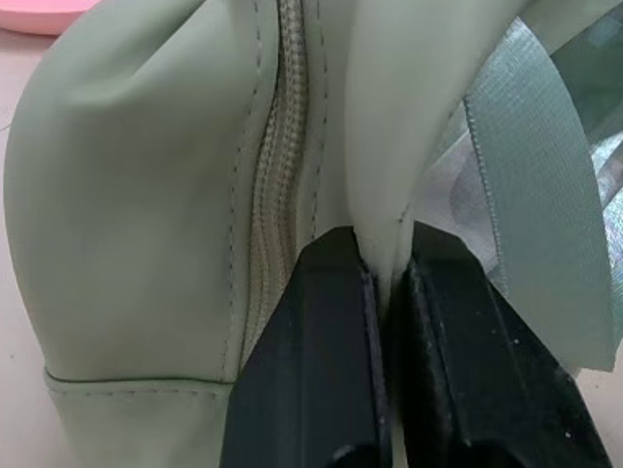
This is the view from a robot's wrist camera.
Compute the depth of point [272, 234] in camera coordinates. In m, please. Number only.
0.112
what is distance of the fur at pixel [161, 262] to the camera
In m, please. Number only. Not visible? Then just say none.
none
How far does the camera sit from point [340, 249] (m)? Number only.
0.085
